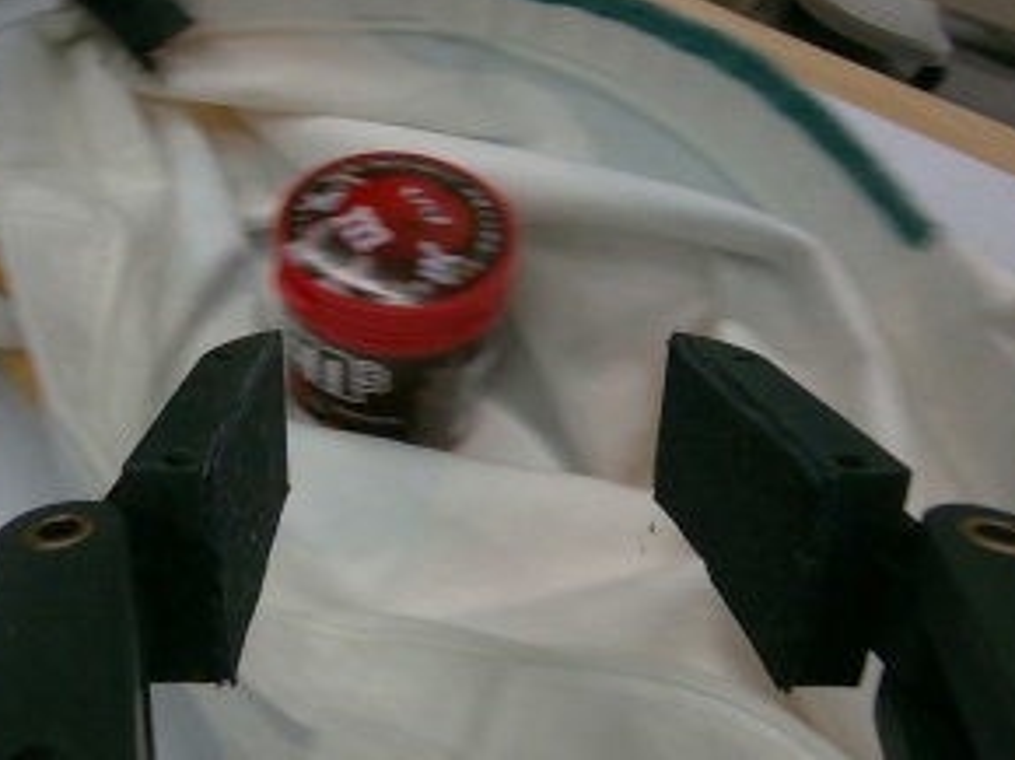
Input: Do you have the red-lidded jar in sight? (yes/no)
Output: Yes
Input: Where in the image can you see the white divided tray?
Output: Not in frame
